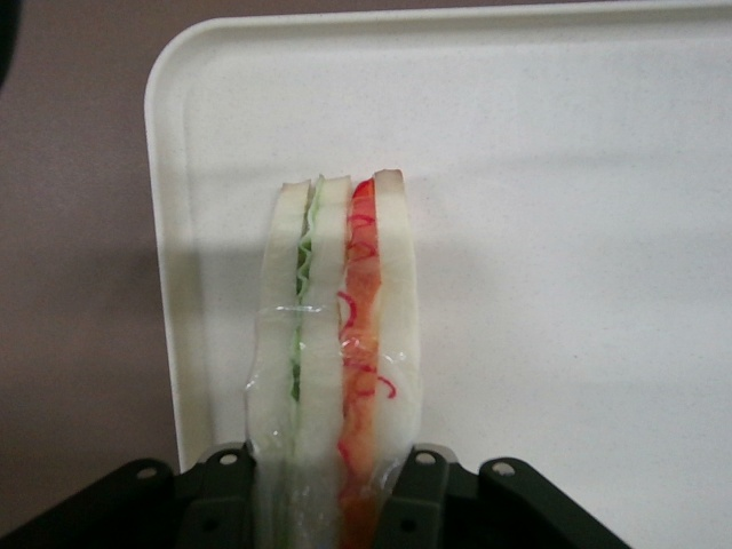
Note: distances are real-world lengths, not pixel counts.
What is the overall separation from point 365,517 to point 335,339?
1.88 inches

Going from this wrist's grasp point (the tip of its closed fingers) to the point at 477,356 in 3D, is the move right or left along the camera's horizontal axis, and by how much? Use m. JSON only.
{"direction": "right", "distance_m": 0.060}

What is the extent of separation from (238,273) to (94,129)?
0.088 m

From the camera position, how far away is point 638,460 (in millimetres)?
200

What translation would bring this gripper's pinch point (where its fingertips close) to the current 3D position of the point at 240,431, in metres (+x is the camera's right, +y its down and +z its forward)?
(-0.047, 0.017, 0.040)

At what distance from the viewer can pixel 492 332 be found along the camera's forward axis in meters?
0.194

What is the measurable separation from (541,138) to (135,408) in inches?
8.62

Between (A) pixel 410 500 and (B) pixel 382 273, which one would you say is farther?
(B) pixel 382 273

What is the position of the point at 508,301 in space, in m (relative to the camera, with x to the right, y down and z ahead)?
(0.060, 0.009, 0.191)

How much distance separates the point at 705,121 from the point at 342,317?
0.544 feet

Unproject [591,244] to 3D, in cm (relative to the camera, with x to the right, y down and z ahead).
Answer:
(9.4, -1.5, 18.6)

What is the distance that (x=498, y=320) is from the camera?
0.193 meters

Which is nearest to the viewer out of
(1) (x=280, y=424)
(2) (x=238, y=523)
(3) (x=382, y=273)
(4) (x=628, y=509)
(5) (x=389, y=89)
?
(2) (x=238, y=523)

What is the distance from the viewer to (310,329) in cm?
13.4

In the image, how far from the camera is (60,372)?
0.209m

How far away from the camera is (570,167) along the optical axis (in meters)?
0.181

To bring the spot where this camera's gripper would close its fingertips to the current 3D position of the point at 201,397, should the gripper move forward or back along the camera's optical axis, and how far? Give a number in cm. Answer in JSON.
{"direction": "forward", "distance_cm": 3.8}

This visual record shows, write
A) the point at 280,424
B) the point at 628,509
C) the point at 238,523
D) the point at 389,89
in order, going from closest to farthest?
the point at 238,523
the point at 280,424
the point at 389,89
the point at 628,509

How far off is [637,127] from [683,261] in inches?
2.33

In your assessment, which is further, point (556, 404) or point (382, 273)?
point (556, 404)

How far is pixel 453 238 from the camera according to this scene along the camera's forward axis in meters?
0.188

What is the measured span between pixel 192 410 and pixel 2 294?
0.103m

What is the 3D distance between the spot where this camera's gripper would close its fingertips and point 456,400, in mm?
63

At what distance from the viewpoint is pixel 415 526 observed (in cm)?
8.5

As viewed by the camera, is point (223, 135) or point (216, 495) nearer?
point (216, 495)

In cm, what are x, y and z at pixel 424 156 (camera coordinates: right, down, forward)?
(2.3, -5.1, 18.3)

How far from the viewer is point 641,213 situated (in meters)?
0.183
